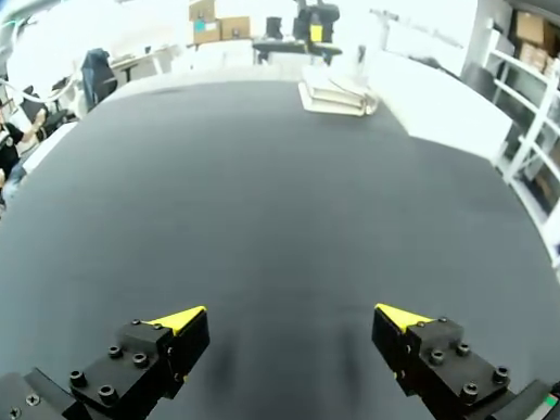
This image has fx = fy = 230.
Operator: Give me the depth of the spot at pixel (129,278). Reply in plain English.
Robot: Its depth is about 19.9 cm.
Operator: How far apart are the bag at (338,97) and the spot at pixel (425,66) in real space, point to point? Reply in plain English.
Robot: Best guess: 48.5 cm.
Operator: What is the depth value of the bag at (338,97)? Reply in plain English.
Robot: 45.2 cm or so.
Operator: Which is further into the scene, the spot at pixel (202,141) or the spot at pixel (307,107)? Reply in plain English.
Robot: Looks like the spot at pixel (307,107).
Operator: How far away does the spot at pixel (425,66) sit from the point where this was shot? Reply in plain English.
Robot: 57.9 cm from the camera.
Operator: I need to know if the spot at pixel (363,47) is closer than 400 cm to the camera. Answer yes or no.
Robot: yes
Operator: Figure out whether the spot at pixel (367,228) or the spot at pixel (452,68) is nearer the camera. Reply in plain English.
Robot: Pretty sure it's the spot at pixel (367,228).
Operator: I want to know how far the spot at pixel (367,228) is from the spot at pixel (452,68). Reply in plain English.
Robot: Roughly 320.6 cm.
